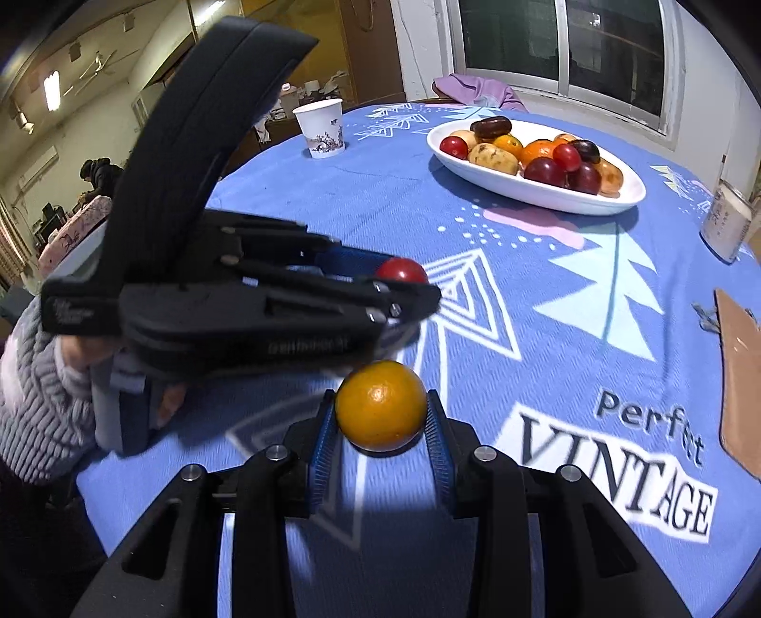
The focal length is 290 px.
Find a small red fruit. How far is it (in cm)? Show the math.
Position in the image: (397, 269)
Edge pixels: (380, 265), (426, 273)
Apparent span = sqrt((426 - 380)^2 + (273 - 265)^2) = 47 px
Actual span: about 2.7 cm
Depth = focal length * actual span / apparent span = 290 * 2.7 / 47 = 16.7 cm
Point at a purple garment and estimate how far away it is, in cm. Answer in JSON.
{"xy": [466, 89], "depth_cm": 84.9}
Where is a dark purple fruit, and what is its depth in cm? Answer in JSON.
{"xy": [588, 149], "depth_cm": 19.0}
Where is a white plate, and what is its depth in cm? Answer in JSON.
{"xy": [537, 194], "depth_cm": 19.0}
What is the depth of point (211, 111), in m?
0.048
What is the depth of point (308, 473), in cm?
7.4
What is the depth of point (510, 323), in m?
0.158
